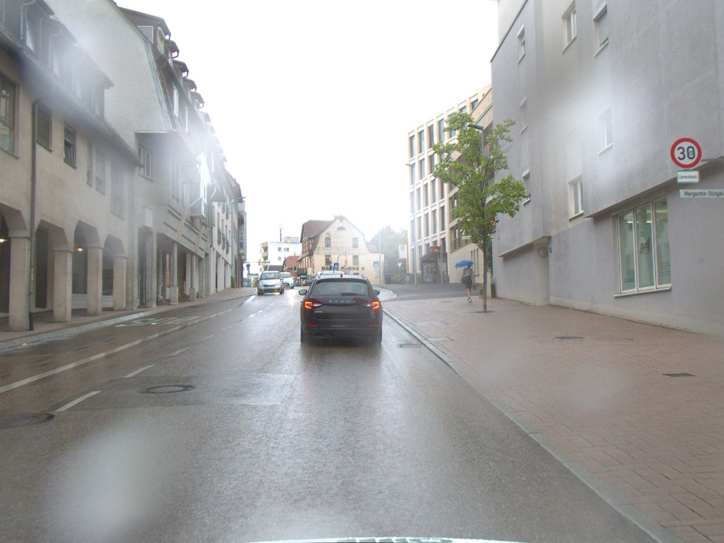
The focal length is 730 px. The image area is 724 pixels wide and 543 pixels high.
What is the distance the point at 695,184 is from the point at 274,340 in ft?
32.8

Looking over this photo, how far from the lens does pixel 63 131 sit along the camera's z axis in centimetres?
2363

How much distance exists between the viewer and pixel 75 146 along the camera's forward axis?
24957 millimetres

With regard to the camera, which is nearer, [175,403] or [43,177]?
[175,403]

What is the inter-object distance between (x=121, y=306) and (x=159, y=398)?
23.1 metres

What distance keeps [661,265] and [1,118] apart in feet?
57.2

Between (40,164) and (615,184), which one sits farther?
(40,164)

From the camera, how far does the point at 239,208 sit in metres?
79.4

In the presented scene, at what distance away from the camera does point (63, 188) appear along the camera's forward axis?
23493mm

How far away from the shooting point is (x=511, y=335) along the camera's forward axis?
653 inches

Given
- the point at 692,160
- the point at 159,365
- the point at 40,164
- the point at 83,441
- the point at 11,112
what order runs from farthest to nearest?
the point at 40,164
the point at 11,112
the point at 692,160
the point at 159,365
the point at 83,441

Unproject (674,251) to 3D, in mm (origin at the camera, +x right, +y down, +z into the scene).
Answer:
(7342, -453, 17186)

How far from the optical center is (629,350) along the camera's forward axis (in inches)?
521

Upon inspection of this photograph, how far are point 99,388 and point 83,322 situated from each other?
50.1ft

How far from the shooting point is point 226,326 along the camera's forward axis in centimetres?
2166

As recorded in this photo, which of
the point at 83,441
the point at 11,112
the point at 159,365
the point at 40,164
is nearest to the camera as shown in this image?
the point at 83,441

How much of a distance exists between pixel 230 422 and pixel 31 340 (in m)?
13.3

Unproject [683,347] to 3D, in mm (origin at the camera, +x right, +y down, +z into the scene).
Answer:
(5927, 1331, 13542)

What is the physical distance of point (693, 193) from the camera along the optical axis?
1374 cm

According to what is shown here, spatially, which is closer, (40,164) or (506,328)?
(506,328)

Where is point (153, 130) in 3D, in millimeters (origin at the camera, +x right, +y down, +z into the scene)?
(-9194, -5896, 32034)

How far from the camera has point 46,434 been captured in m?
7.31

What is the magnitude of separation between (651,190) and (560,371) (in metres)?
8.63
